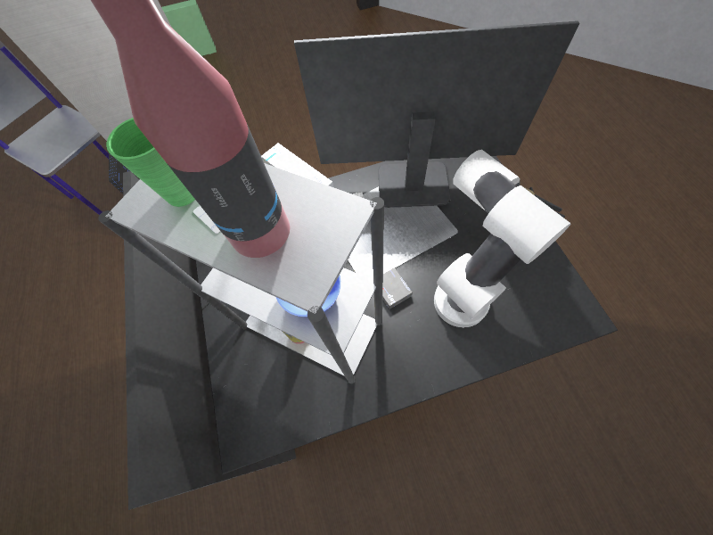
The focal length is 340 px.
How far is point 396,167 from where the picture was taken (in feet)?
3.643

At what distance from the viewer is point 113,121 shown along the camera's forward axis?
1.605 metres

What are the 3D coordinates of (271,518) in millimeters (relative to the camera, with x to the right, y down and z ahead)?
(-373, 1099, 1483)

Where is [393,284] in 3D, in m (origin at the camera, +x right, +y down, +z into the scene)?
(0.100, 0.047, 0.913)

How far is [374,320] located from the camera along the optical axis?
892 millimetres

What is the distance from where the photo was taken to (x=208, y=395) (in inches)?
36.01

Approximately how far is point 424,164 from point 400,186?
131 mm

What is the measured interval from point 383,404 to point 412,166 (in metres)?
0.642

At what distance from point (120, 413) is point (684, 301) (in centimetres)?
297.9

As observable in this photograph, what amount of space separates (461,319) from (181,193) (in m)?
0.682

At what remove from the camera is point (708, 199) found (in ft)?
6.703

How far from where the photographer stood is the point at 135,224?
17.45 inches

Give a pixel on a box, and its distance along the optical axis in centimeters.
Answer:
(394,289), 90.7 centimeters

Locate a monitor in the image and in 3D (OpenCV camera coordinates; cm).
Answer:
(427, 99), at (16.8, -39.8, 80.2)

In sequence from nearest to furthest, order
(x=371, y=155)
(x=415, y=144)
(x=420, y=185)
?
(x=415, y=144), (x=371, y=155), (x=420, y=185)

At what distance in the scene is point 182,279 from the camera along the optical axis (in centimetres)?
61.9

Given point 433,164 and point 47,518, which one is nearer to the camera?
point 433,164

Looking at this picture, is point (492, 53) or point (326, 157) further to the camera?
point (326, 157)

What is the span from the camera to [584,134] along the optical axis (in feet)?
7.643
